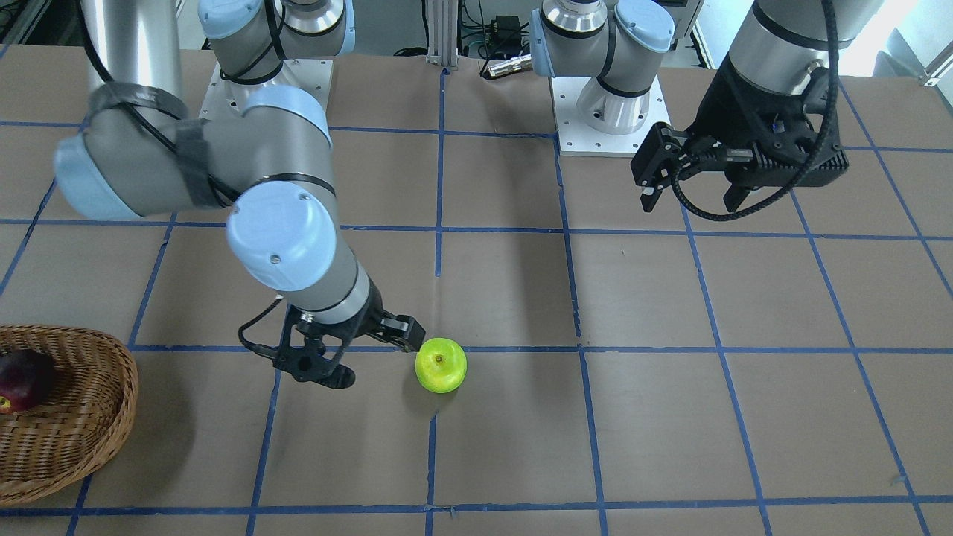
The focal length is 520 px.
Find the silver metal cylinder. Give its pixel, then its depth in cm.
(514, 64), 117.9 cm
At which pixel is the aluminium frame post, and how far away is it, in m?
(442, 15), 1.090 m
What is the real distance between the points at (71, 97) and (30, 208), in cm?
29.6
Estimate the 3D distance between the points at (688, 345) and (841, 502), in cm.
30.3
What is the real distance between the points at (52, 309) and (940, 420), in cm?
145.6
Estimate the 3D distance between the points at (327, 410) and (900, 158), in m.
1.267
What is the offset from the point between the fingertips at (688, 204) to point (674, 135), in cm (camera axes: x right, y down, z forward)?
-5.0, -4.9, -9.2
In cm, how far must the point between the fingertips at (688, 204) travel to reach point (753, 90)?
17.3
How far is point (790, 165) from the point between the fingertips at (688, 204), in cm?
18.0
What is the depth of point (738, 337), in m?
0.893
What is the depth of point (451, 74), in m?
1.170
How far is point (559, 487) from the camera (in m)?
0.755
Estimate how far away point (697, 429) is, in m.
0.805
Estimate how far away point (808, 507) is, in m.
0.763
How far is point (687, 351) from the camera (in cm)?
87.2
